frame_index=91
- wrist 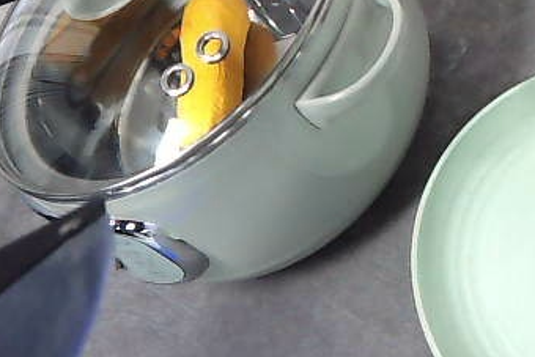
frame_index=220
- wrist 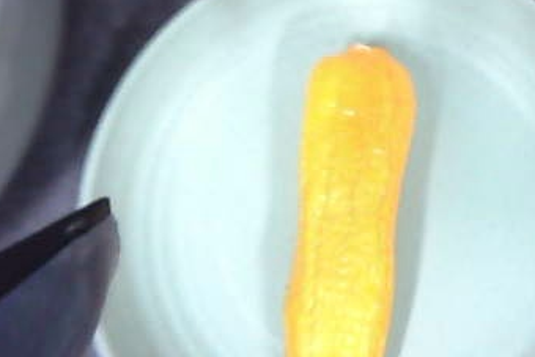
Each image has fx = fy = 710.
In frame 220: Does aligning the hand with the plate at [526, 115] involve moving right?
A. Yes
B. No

A

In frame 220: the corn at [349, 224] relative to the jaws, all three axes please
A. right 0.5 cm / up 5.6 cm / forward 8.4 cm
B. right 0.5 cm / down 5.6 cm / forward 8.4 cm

B

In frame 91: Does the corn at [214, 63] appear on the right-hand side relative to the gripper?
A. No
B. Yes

A

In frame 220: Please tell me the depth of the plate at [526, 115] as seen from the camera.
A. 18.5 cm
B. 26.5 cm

B

